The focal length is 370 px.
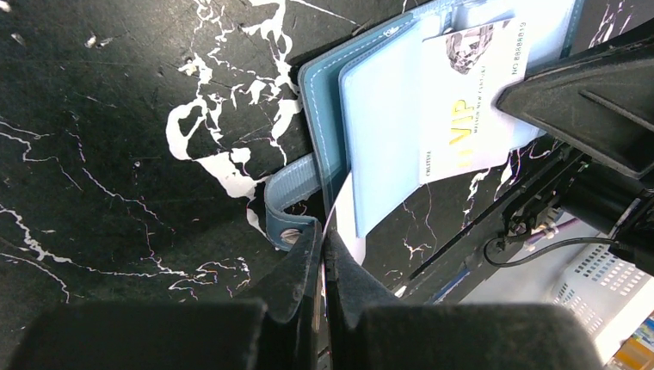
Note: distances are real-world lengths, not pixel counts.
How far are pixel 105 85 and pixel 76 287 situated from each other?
0.074 m

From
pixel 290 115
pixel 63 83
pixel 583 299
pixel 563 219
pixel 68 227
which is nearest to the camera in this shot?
pixel 63 83

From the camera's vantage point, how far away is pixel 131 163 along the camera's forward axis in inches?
4.67

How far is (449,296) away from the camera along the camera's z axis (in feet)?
1.223

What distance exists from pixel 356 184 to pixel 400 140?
0.032m

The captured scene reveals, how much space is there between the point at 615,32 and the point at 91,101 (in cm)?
34.3

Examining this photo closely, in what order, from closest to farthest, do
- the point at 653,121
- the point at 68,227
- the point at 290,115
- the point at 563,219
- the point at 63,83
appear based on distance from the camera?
the point at 63,83 < the point at 68,227 < the point at 290,115 < the point at 653,121 < the point at 563,219

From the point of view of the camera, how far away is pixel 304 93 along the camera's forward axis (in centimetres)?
13.8

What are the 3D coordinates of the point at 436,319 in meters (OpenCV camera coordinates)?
(0.010, 0.012, 0.033)

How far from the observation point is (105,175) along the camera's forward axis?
0.116 meters

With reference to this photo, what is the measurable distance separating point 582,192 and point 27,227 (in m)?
0.416

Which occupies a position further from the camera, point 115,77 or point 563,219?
point 563,219

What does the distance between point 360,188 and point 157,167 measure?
91 mm

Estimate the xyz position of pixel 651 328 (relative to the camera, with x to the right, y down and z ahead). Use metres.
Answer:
(1.810, 0.798, 2.042)

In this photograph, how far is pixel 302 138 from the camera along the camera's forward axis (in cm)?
15.4

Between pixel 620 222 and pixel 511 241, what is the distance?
3.56 inches

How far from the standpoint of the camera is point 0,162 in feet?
0.321

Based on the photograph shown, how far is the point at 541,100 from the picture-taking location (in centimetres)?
18.1

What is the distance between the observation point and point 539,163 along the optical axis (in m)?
0.327

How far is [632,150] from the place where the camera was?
184 millimetres

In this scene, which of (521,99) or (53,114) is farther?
(521,99)

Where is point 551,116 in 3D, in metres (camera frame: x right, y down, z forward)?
(0.113, -0.034, 0.185)

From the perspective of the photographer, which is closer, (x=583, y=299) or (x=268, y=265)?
(x=268, y=265)
